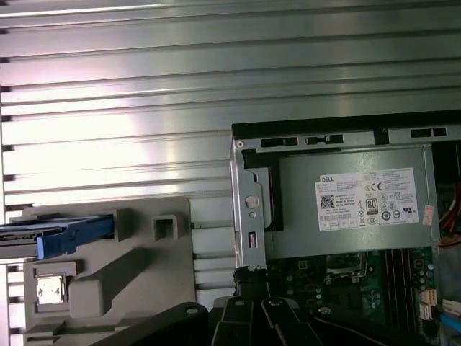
the power supply est. width = 78 mm.
the power supply z-depth = 217 mm.
the power supply measured length = 120 mm.
